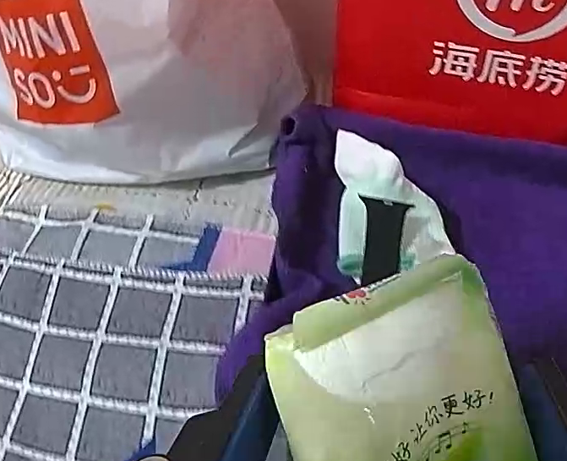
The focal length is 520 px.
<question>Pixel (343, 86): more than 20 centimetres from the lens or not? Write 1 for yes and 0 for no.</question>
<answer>1</answer>
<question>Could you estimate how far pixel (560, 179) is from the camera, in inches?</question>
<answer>About 13.7 inches.</answer>
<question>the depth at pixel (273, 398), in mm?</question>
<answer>About 110 millimetres.</answer>
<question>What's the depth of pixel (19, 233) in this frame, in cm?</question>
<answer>About 34.0 centimetres.</answer>
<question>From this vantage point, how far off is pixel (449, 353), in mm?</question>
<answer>About 102 millimetres.</answer>
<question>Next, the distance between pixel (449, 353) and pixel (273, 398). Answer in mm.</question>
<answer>About 39 millimetres.</answer>
